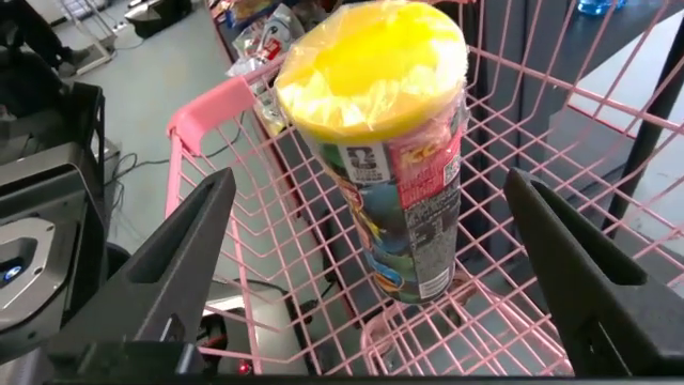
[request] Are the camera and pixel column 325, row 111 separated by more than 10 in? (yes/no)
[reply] no
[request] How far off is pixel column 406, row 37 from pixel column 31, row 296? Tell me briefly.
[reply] Somewhere around 15.7 in.
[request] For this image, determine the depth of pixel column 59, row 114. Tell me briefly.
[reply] Around 20.5 in.
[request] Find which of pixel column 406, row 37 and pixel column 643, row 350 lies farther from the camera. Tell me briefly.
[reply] Pixel column 406, row 37 lies farther out.
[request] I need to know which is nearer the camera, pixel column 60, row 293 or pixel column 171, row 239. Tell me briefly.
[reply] That would be pixel column 171, row 239.
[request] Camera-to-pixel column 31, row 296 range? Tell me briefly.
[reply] Roughly 12.7 in.
